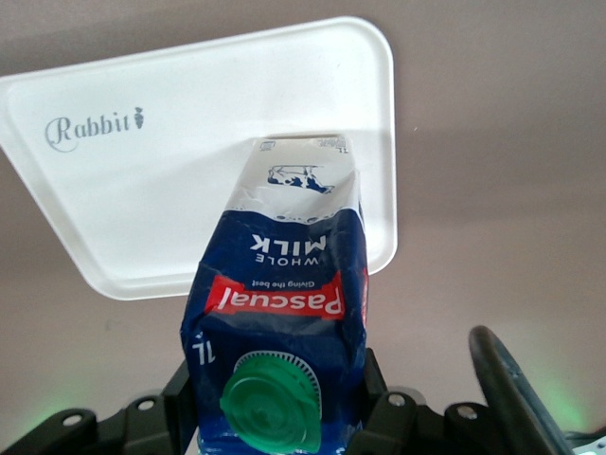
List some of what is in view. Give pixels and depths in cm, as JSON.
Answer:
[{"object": "tray", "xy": [152, 189], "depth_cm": 31.4}, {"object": "carton", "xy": [283, 276], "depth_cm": 14.6}]

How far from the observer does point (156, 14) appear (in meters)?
0.246

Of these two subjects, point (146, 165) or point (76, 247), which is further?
point (76, 247)

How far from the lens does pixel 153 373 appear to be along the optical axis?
0.458 m

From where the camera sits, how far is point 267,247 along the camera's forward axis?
16.1cm

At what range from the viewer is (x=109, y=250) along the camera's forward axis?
352 millimetres

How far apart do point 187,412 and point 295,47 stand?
0.230m

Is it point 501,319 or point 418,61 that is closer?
point 418,61

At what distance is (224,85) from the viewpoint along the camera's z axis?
0.876ft

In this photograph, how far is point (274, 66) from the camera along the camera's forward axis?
0.259m

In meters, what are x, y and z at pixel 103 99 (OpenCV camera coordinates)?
(-0.152, -0.098, 0.274)

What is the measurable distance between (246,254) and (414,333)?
31.6 cm

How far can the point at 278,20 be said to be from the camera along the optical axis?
0.247 m

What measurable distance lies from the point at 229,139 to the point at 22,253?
0.816 feet

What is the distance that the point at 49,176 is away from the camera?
0.309 m

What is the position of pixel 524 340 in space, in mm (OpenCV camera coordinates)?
(252, 129, 418)

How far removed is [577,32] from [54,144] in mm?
396

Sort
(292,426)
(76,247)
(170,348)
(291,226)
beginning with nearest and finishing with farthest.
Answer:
(292,426)
(291,226)
(76,247)
(170,348)
